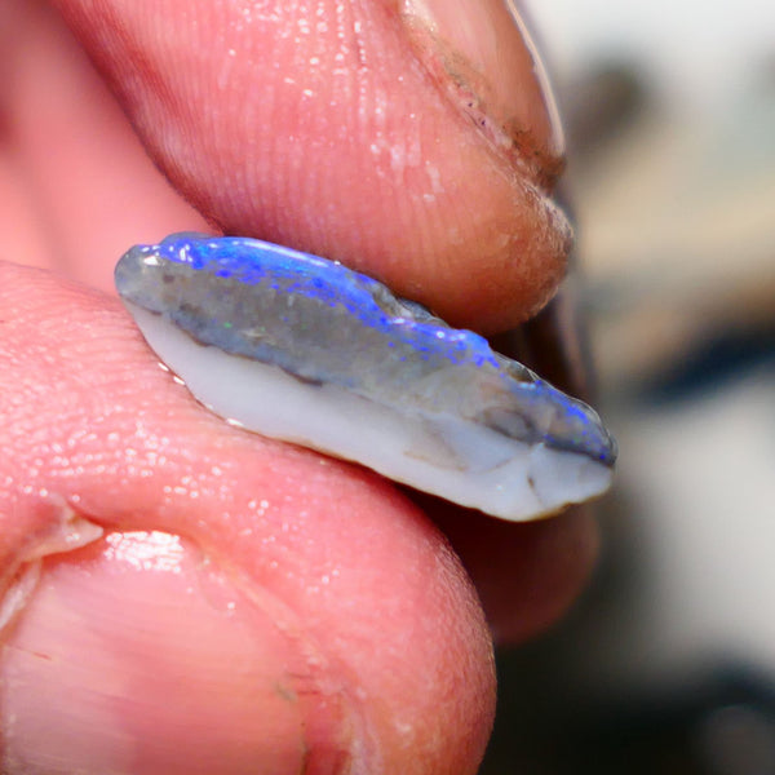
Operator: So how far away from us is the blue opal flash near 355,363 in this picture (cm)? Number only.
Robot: 6.0
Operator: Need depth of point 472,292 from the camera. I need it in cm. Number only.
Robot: 6.8
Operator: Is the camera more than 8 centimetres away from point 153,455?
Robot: No.
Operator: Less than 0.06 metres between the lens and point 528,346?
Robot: No.
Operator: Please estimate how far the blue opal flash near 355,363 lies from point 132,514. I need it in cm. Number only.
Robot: 1.2
